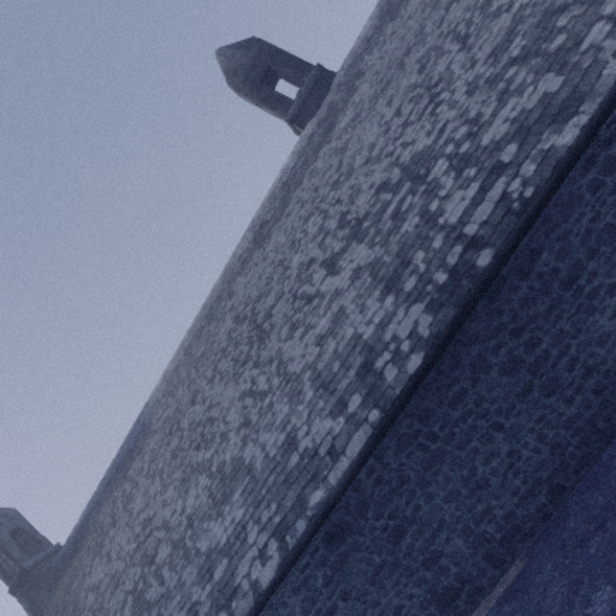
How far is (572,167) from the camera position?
29.2 ft

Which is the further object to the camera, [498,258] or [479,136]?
[479,136]

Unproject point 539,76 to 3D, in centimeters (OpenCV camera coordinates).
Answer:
(385, -393, 1000)

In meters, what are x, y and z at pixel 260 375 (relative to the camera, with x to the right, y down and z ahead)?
(-1.18, 1.62, 13.09)

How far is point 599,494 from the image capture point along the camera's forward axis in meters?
8.31

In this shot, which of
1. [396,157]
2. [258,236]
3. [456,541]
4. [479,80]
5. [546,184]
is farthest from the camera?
[258,236]

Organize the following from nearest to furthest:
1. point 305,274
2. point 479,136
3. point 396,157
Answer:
point 479,136
point 396,157
point 305,274

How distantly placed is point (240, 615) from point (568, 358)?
7412mm

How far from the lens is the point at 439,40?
13.1 metres

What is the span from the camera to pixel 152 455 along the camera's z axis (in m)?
16.2

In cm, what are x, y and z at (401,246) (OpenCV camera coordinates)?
(174, -118, 1097)

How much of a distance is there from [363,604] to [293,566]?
4.46ft

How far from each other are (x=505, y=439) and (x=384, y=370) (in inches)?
85.0

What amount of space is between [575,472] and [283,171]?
36.6ft

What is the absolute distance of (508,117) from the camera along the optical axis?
33.3 feet

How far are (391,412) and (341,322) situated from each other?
2.53m

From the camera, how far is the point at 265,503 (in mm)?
11117

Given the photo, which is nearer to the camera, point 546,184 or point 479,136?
point 546,184

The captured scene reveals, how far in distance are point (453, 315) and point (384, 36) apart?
976 centimetres

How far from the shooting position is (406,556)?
9.76m

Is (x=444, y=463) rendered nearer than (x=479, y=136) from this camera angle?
Yes

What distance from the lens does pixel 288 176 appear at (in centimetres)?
1646

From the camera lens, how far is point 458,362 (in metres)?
9.48
